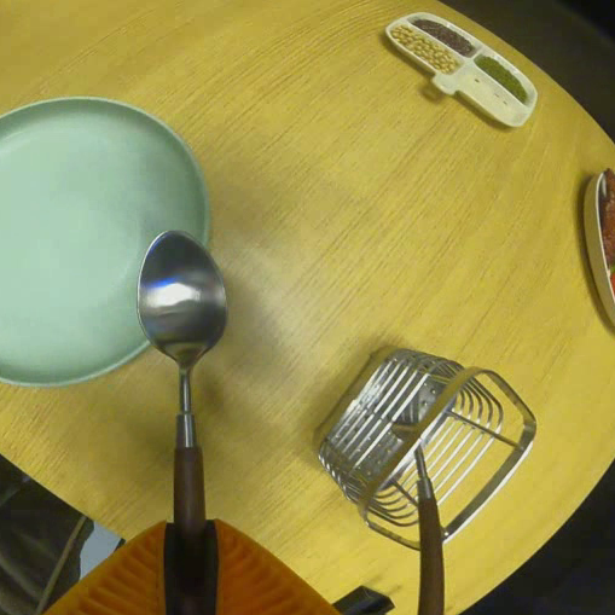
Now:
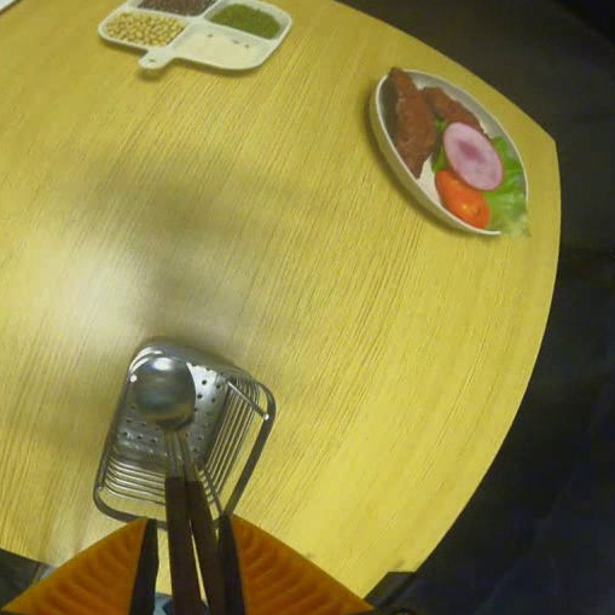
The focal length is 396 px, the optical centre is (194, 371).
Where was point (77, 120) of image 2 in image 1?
[369, 109]
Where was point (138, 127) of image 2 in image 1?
[422, 141]
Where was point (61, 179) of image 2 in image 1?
[346, 158]
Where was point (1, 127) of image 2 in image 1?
[287, 81]
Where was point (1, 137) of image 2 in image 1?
[286, 91]
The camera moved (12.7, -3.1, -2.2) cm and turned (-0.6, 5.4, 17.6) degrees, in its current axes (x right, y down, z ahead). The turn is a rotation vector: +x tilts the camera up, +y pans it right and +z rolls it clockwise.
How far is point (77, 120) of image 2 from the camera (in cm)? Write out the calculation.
Same point in image 1: (369, 109)
Lens distortion: too large to triangulate
Depth ≈ 24.0 cm
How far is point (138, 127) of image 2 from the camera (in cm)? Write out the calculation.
Same point in image 1: (422, 141)
Lens distortion: too large to triangulate
Depth ≈ 24.6 cm
